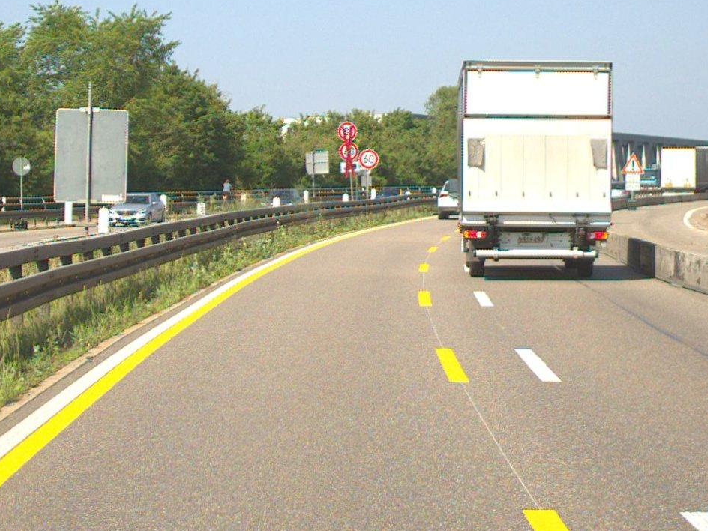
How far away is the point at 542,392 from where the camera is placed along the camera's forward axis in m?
18.7

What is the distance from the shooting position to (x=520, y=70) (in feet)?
127

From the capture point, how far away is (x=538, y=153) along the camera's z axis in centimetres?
3878

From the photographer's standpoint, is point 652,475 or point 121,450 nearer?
point 652,475

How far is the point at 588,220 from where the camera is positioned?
38.8 metres

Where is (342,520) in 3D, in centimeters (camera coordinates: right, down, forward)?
(-5, 114, 1154)

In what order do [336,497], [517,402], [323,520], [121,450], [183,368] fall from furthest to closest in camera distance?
[183,368] > [517,402] > [121,450] > [336,497] > [323,520]

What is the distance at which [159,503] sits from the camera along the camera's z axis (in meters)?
12.1

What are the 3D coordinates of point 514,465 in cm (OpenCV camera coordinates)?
(86, 107, 1389)

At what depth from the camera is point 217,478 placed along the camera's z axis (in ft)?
43.2

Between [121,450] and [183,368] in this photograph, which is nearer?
[121,450]

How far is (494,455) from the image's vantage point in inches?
563

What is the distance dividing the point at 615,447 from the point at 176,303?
1554 centimetres

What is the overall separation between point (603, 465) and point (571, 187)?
2500 cm

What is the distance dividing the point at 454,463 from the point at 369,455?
21.5 inches

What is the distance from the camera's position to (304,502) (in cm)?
1224

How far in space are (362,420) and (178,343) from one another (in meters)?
7.26

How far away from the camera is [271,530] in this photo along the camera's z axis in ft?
36.9

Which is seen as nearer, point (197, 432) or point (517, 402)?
point (197, 432)

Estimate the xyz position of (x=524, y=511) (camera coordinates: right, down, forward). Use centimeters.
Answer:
(79, 113, 1197)

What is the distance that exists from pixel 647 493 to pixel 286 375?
741 centimetres

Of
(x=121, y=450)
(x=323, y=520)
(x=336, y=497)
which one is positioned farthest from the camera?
(x=121, y=450)

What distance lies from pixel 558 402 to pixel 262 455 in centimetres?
407
